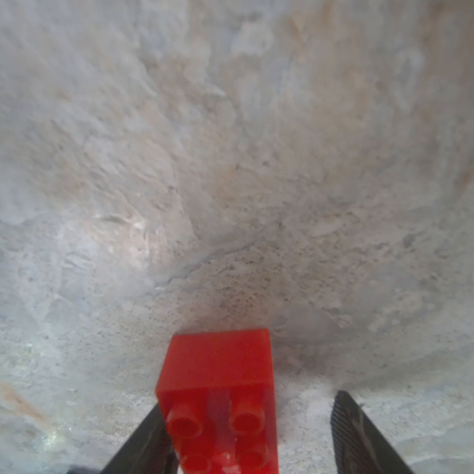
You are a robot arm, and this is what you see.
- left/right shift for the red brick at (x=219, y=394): left 1cm
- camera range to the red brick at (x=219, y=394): 7cm
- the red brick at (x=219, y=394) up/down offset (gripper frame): up 2cm
